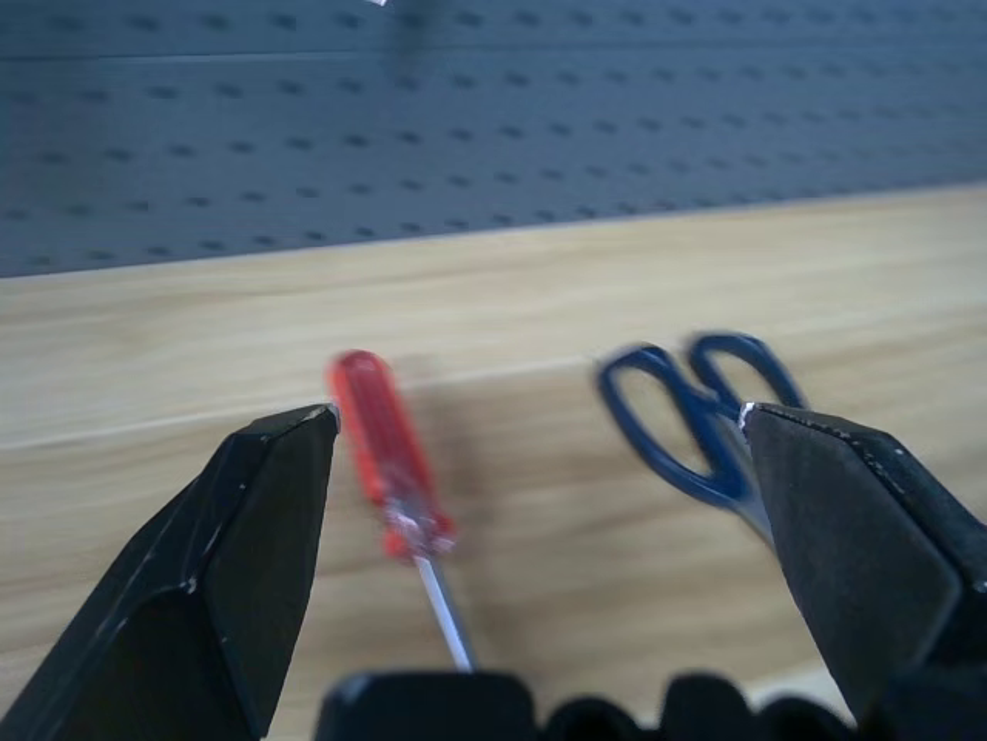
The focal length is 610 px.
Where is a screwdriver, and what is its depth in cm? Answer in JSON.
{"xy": [386, 454], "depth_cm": 20.7}
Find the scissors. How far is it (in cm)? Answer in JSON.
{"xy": [694, 419], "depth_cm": 24.3}
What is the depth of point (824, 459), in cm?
8.3
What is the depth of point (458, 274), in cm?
29.5
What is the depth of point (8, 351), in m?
0.25
